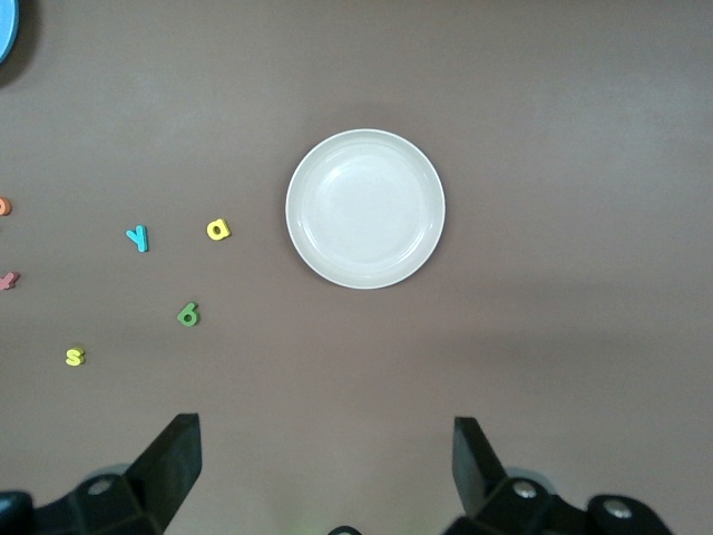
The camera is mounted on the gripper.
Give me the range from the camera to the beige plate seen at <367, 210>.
55.7 cm
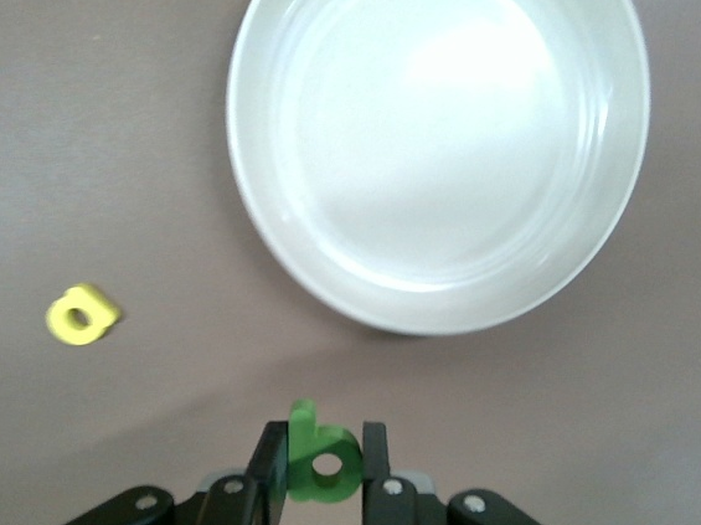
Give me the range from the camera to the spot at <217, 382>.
24.9 cm
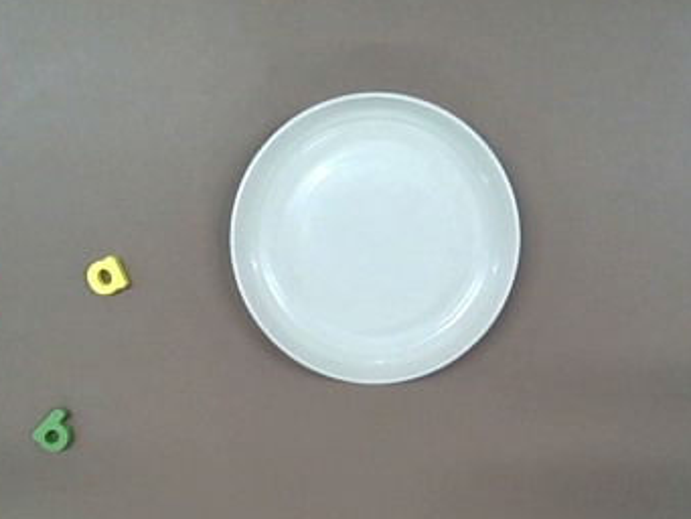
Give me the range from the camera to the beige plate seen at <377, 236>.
56.2 cm
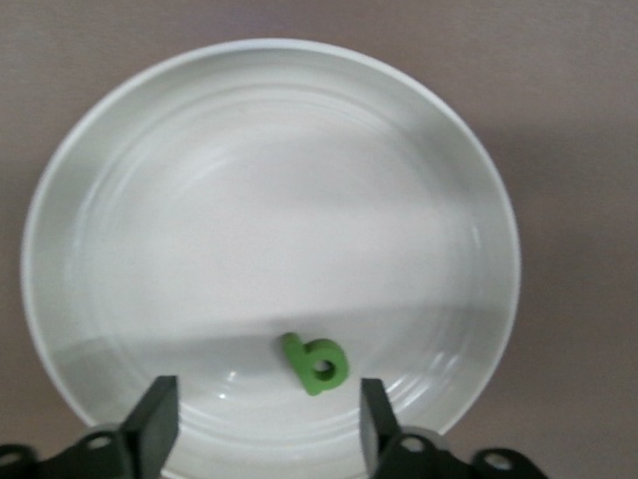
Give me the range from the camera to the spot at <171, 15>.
17.0 cm
